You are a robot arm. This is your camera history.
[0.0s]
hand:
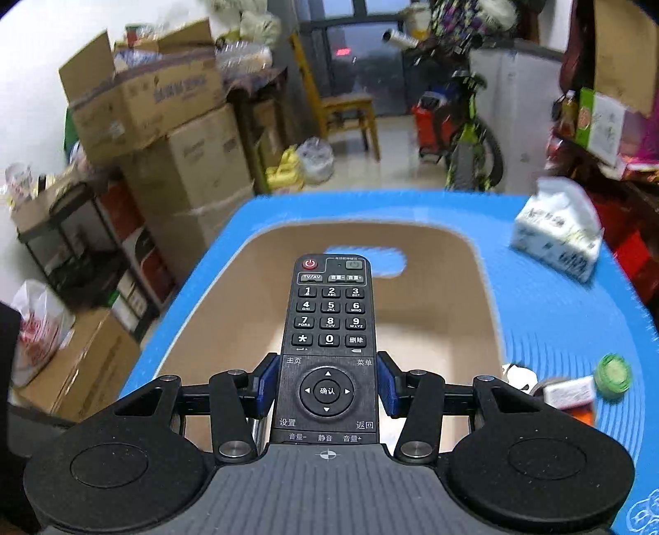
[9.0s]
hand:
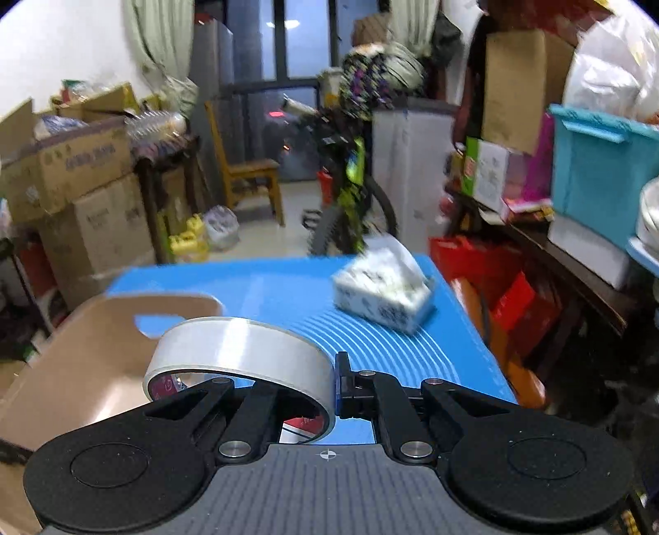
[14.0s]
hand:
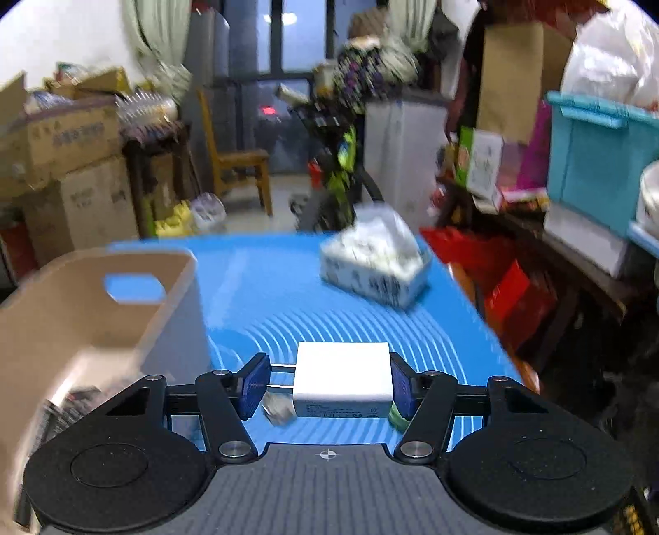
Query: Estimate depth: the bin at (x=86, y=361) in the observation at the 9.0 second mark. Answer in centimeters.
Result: about 27.9 cm
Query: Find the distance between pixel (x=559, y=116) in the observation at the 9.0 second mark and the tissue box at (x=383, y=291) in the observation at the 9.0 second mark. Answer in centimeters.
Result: about 61.5 cm
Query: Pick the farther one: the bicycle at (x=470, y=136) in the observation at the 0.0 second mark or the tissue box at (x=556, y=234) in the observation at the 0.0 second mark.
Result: the bicycle
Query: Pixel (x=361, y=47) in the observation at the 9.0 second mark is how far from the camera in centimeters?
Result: about 158.5 cm
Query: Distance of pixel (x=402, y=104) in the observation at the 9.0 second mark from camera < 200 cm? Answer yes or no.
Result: yes
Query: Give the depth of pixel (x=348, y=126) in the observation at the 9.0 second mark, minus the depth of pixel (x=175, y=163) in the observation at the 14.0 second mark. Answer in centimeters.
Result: -27.3 cm
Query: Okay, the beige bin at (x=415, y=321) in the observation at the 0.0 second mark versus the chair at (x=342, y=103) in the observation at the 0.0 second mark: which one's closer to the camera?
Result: the beige bin
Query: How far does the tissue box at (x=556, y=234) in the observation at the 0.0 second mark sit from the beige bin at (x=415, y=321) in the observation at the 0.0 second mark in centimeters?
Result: about 23.6 cm
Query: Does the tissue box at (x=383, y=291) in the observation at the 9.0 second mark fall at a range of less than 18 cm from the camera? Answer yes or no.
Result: no
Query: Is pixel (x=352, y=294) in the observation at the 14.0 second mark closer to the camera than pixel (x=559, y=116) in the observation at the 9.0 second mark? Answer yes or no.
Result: yes
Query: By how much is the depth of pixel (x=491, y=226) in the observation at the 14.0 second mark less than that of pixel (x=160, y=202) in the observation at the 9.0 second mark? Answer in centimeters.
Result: 19.8 cm
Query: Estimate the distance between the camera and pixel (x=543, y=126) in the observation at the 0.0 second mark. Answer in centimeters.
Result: about 97.1 cm
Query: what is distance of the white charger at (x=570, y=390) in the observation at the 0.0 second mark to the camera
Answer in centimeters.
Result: about 18.8 cm
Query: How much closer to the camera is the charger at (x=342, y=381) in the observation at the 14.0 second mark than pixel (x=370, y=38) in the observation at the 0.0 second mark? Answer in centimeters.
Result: 204.0 cm
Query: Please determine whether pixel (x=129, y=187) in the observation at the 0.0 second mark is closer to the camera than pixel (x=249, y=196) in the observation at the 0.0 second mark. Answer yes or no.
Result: yes
